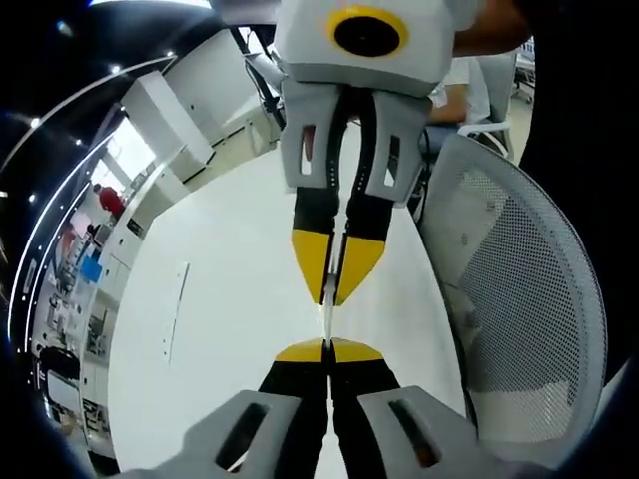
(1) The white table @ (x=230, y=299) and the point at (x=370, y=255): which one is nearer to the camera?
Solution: the point at (x=370, y=255)
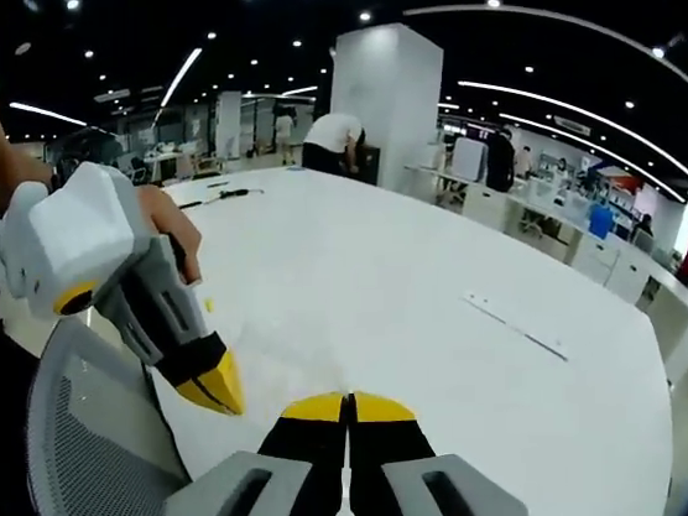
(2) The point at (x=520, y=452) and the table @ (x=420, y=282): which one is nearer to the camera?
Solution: the point at (x=520, y=452)
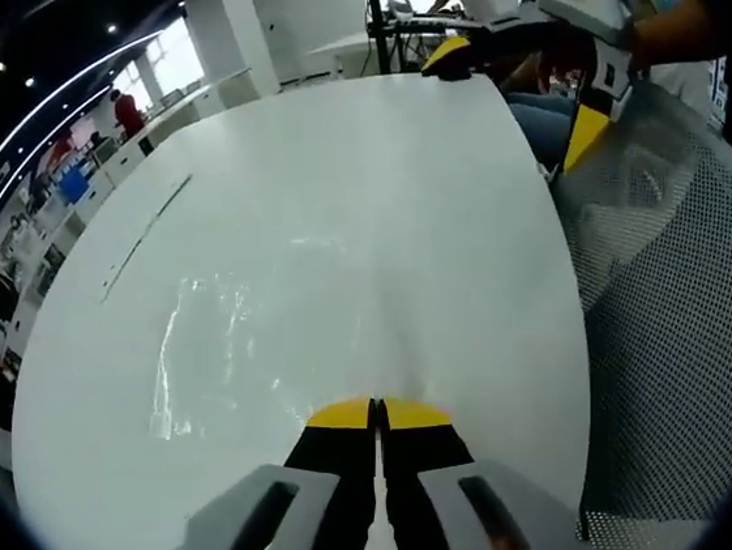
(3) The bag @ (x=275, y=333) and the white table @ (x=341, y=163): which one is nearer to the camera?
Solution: the bag
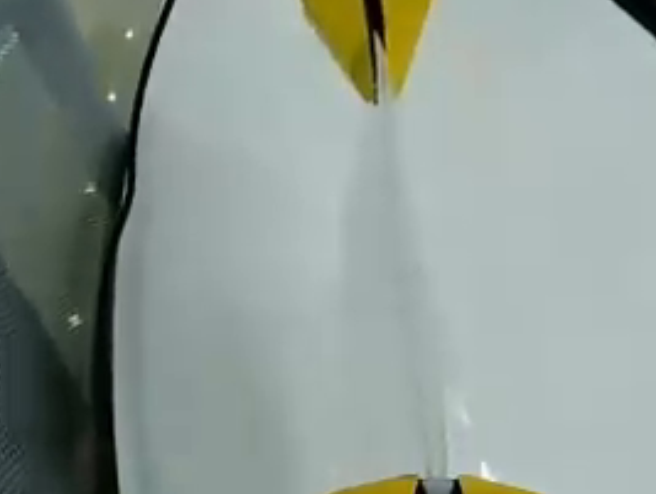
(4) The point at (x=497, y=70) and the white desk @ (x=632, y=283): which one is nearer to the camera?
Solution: the white desk @ (x=632, y=283)
